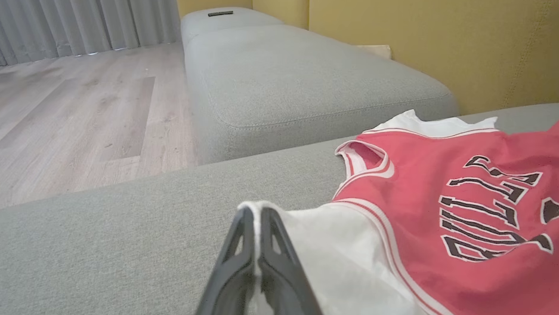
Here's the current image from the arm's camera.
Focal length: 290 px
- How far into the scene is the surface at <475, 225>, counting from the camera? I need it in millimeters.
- around 239 millimeters
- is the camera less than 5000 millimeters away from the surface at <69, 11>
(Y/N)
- Y
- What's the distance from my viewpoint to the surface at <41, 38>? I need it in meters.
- around 2.915 meters
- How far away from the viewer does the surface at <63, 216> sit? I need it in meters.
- around 0.291 meters
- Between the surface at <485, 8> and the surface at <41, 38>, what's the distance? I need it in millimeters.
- around 3788 millimeters
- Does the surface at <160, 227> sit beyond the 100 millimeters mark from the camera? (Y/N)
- Y
